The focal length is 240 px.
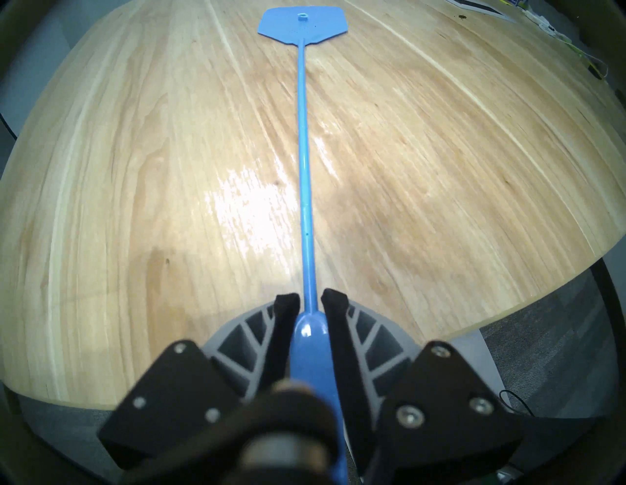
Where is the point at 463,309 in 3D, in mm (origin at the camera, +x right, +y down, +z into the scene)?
(79, 35, 116)

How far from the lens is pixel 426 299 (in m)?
0.12

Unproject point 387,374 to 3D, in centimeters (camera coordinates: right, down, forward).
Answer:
(2.4, 4.2, 7.1)

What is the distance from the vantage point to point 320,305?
0.390 feet

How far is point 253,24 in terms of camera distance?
0.25 meters

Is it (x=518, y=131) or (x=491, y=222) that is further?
(x=518, y=131)

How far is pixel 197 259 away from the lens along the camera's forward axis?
12.6 centimetres

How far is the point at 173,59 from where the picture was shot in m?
0.22

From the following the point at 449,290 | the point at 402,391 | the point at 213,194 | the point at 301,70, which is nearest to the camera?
the point at 402,391

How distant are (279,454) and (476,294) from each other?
123 millimetres

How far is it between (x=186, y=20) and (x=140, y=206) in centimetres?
33.7

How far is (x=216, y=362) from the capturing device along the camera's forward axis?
0.07 metres

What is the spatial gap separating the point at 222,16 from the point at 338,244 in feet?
1.23

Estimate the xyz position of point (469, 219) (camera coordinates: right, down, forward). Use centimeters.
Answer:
(9.7, -1.3, 13.8)

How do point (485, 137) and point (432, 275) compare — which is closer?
point (432, 275)

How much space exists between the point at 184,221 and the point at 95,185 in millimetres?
87

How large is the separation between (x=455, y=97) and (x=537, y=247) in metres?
0.15

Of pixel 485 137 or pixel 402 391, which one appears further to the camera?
pixel 485 137

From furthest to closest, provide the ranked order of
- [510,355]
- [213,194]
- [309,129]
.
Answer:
1. [510,355]
2. [309,129]
3. [213,194]

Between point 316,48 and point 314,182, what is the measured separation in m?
0.18

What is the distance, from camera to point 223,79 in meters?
0.20

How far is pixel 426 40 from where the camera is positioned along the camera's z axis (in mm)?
243

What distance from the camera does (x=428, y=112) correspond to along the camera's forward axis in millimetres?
180
